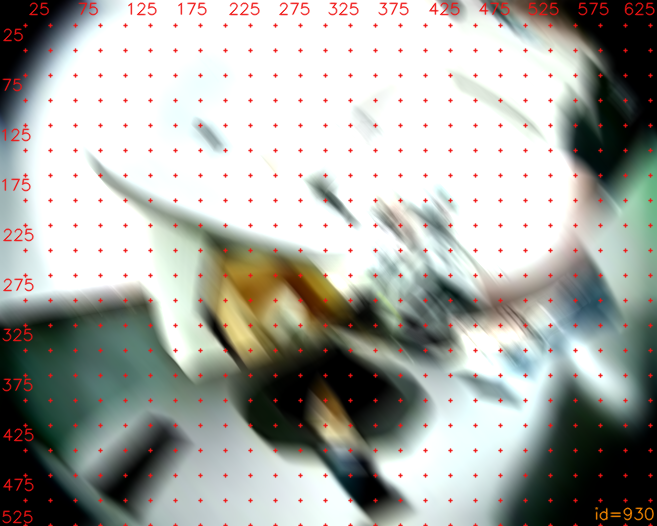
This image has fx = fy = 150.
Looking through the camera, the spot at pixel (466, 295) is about 9.2 centimetres away.
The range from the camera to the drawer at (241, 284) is 28.4 centimetres.
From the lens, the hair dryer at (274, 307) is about 23.9 centimetres away.
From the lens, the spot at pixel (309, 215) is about 18.7 centimetres away.
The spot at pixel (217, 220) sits 6.5 centimetres from the camera.
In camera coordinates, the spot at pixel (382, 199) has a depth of 156.7 centimetres.
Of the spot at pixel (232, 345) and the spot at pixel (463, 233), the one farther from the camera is the spot at pixel (463, 233).
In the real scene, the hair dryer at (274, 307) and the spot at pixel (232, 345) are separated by 9.1 centimetres, point to point.
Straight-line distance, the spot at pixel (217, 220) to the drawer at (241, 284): 25.7 centimetres.
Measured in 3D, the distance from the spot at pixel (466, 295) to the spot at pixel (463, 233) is 477.4 centimetres.
